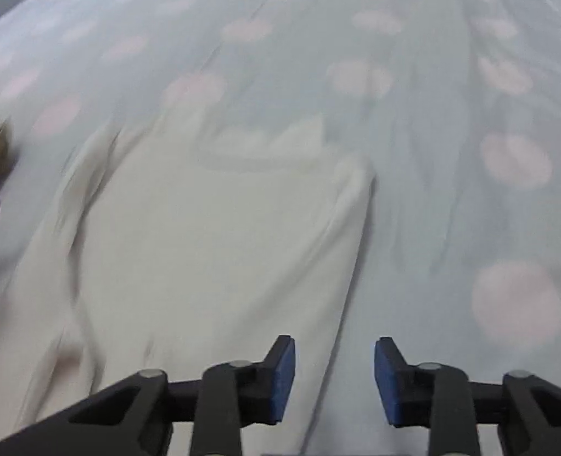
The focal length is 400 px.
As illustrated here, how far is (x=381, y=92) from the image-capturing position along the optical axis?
39.0cm

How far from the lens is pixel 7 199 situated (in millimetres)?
353

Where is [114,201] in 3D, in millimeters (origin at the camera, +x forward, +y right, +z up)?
(324, -139, 23)

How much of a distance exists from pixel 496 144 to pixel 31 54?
0.724 meters

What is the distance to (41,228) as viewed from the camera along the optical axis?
31.3cm

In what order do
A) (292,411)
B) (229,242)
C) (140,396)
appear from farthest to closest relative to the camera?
(229,242), (292,411), (140,396)

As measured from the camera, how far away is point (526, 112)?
360 millimetres

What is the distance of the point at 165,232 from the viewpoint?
30.0 centimetres

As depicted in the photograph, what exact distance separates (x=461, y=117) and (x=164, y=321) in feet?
1.035

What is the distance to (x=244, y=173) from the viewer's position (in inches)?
12.77

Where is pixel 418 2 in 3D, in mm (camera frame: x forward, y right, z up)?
(535, 197, 347)

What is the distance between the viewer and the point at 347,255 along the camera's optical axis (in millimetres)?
266

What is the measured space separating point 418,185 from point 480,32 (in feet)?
1.075

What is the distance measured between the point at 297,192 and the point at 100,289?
0.532 feet

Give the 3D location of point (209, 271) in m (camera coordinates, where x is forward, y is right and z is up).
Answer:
(0.275, -0.048, -0.029)

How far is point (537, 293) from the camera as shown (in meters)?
0.242

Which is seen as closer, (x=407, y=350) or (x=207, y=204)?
(x=407, y=350)

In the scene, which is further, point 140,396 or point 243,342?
point 243,342

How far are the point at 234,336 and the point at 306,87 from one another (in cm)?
26.8

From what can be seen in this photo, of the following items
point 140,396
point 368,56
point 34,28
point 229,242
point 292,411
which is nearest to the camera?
point 140,396

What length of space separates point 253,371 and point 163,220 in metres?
0.227

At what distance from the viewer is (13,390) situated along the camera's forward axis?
233 mm
